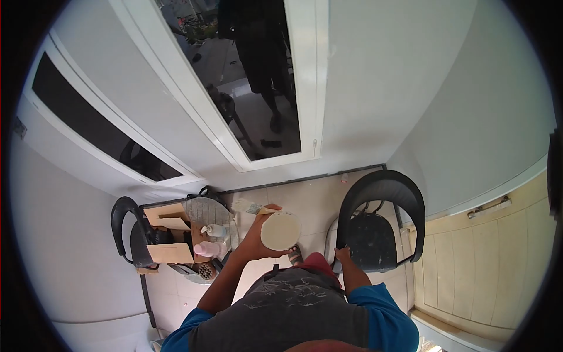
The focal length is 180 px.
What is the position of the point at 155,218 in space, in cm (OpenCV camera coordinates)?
(-77.6, 26.1, 84.2)

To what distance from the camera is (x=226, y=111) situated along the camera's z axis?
4.534ft

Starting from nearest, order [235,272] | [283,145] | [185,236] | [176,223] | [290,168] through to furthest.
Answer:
[235,272] → [176,223] → [185,236] → [290,168] → [283,145]

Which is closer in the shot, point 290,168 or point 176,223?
point 176,223

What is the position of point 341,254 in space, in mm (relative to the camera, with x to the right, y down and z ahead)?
(250, 361, 733)

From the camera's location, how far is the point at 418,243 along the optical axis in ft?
2.556

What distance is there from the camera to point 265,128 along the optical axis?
1893 millimetres

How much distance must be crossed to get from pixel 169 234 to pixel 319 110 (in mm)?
1126

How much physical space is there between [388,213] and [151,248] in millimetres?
1875

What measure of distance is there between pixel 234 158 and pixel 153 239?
74.3cm

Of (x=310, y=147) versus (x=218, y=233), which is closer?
(x=218, y=233)

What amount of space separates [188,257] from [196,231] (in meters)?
0.165

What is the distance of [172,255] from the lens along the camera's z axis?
0.762 m

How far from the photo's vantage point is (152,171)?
5.208 feet

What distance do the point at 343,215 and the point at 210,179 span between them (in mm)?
1042

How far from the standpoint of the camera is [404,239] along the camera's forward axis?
134.2cm

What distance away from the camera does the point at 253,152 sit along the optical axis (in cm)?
188.5

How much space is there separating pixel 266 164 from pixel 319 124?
0.514 metres

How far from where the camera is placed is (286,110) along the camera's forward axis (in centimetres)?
195.1

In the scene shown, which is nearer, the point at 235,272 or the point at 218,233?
the point at 235,272

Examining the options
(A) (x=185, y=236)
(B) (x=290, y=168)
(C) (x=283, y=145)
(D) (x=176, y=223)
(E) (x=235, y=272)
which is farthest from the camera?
(C) (x=283, y=145)

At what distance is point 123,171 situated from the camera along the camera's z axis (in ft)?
3.057

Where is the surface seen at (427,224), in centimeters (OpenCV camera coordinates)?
(105.0, 37.3, 99.7)
